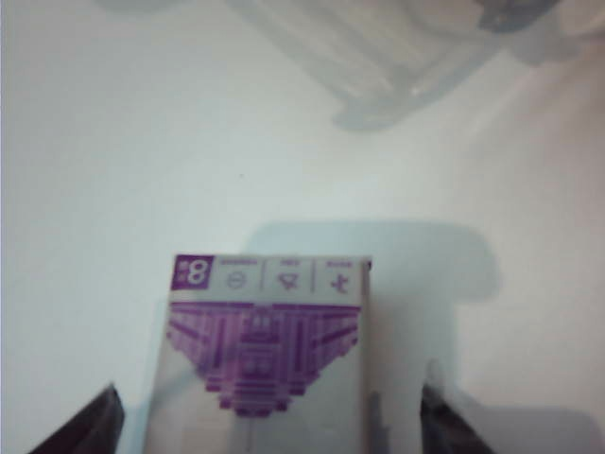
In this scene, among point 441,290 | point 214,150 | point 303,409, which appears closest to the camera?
point 303,409

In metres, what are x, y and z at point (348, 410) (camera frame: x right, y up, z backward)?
(0.008, -0.041, -0.096)

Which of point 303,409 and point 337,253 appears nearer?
point 303,409

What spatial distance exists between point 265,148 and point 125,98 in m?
0.06

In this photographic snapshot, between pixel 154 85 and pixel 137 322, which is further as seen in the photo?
pixel 154 85

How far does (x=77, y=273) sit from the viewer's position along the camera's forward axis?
14.5 centimetres

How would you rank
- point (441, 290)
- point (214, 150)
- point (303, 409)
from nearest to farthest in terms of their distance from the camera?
point (303, 409) → point (441, 290) → point (214, 150)

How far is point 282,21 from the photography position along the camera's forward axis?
18.2 centimetres

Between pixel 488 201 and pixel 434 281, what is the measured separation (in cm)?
3.4

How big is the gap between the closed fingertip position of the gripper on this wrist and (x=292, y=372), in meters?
0.008

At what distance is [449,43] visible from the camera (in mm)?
172

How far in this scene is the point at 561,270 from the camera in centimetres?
13.5

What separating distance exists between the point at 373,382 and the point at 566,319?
6.1cm

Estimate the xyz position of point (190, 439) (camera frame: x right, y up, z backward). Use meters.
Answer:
(-0.026, -0.046, -0.095)

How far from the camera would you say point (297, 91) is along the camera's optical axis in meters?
0.17

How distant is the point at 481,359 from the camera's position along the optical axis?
0.13 m

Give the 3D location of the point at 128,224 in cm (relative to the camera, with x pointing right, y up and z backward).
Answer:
(-6.4, 0.1, -15.0)

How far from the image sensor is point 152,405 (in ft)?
0.32

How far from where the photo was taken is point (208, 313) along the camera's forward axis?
4.16 inches

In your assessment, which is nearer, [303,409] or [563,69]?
[303,409]

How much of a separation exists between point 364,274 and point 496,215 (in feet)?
0.20

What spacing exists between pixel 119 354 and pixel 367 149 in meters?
0.11

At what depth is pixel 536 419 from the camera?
0.393ft

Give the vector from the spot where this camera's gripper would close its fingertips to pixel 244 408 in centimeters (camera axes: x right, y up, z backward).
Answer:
(-0.6, -0.2, -0.2)

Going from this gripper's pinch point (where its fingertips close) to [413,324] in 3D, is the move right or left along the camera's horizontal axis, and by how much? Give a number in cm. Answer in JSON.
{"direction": "right", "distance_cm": 4.1}

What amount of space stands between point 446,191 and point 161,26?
5.45 inches
